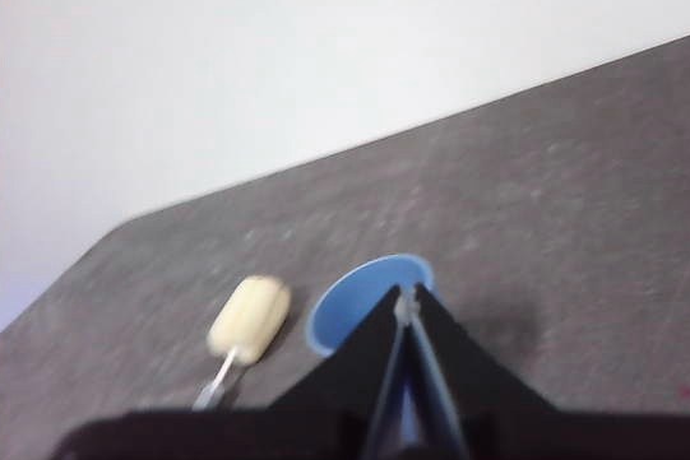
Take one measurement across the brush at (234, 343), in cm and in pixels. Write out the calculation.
True size ≈ 5.0 cm
Edges: (212, 328), (258, 359)
Size in pixels = √((258 - 212)² + (359 - 328)²) = 55 px
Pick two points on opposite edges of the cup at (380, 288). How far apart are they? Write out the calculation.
True size ≈ 8.5 cm
Edges: (305, 333), (426, 262)
Size in pixels = √((426 - 305)² + (333 - 262)²) = 140 px
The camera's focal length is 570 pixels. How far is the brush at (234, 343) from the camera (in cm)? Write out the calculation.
Distance = focal length × true size / size in pixels = 570 × 5.0 / 55 = 51.8 cm
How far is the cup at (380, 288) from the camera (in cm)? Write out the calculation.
Distance = focal length × true size / size in pixels = 570 × 8.5 / 140 = 34.6 cm
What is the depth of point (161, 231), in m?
0.943
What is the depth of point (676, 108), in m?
0.572
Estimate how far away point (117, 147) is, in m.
0.975
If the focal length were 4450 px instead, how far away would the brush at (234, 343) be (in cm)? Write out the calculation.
Distance = focal length × true size / size in pixels = 4450 × 5.0 / 55 = 404.5 cm
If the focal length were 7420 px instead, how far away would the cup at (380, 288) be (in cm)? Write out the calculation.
Distance = focal length × true size / size in pixels = 7420 × 8.5 / 140 = 450.5 cm
